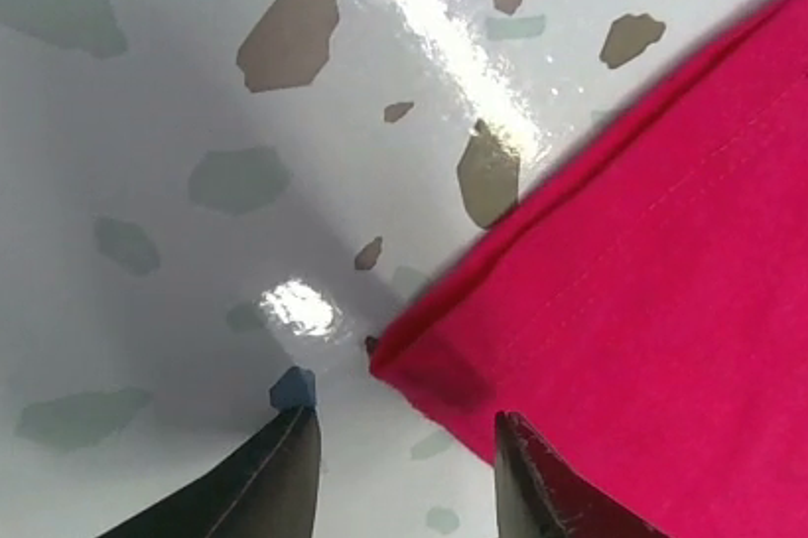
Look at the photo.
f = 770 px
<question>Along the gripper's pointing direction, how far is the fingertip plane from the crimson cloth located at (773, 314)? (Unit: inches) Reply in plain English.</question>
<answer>The fingertips would draw level with the crimson cloth located at (773, 314) after a forward move of 1.4 inches.</answer>
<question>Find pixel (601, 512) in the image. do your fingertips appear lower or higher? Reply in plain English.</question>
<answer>The fingertips are higher in the image.</answer>
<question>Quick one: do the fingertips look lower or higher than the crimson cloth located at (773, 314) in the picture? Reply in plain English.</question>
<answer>The fingertips are lower in the picture.</answer>
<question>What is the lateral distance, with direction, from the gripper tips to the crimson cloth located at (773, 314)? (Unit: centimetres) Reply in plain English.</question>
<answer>Lining my fingers up with the crimson cloth located at (773, 314) takes a sideways move of 8.6 centimetres to the right.</answer>
